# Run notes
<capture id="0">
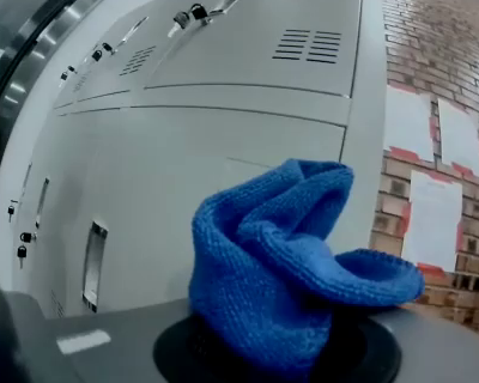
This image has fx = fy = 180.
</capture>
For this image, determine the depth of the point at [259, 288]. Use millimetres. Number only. 61
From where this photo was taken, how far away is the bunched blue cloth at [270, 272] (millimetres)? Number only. 62
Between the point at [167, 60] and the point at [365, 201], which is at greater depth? point at [167, 60]
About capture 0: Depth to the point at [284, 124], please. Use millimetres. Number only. 140
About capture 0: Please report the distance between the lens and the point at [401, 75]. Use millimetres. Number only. 491
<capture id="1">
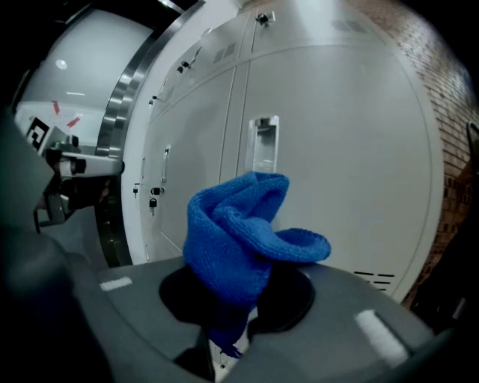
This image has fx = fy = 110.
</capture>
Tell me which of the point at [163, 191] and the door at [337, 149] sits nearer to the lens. door at [337, 149]
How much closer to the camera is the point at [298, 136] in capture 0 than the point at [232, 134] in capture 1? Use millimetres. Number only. 32
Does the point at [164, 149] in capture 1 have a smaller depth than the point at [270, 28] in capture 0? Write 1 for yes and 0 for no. 0
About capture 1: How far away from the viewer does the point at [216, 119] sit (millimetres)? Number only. 183
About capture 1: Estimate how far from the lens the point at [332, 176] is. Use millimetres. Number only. 99
